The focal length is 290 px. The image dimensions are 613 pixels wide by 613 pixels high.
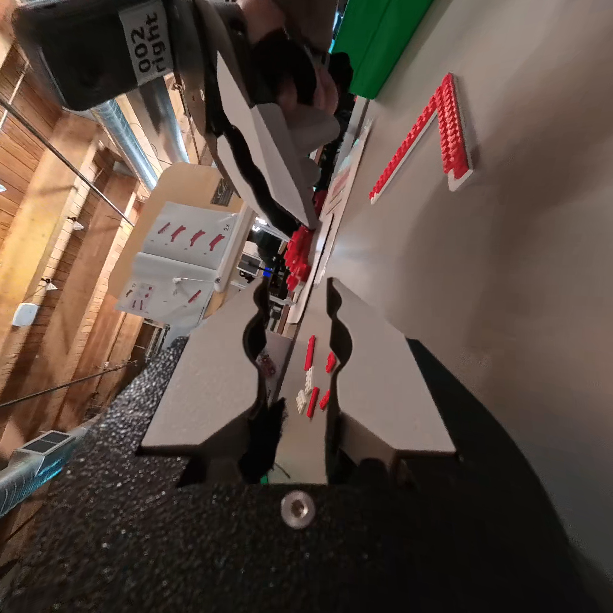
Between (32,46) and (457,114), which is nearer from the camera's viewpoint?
(32,46)

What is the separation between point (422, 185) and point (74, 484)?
0.266 m

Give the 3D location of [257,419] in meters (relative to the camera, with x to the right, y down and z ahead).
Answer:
(-0.014, 0.031, 0.077)

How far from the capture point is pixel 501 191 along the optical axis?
150mm

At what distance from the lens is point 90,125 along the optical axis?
3120mm

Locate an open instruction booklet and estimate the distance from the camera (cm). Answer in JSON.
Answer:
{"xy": [178, 263], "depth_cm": 54.9}

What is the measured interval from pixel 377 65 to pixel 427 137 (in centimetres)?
32.5

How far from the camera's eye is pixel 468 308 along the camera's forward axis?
0.145 metres

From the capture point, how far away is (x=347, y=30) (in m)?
0.433

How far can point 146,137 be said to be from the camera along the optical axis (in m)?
3.651

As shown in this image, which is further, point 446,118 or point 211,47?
point 446,118

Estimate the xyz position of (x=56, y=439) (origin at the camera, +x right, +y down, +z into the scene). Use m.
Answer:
(-3.291, 1.739, 3.612)

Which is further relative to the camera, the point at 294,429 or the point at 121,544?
the point at 294,429

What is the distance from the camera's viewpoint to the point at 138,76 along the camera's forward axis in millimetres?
185

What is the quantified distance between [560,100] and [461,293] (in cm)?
9.3

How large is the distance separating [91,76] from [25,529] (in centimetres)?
712.0

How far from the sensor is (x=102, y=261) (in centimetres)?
413.8

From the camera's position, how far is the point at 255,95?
0.463 ft
